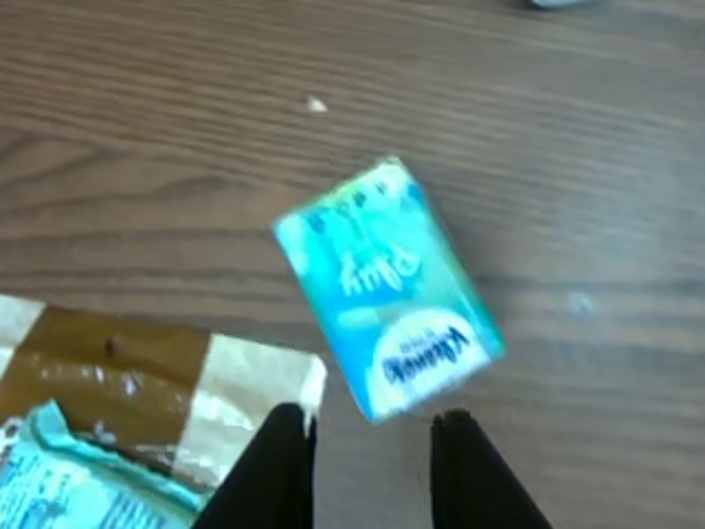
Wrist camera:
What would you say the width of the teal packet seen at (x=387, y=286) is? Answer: 0.050 m
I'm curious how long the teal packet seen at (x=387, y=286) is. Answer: 0.073 m
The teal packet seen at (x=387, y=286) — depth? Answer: 0.233 m
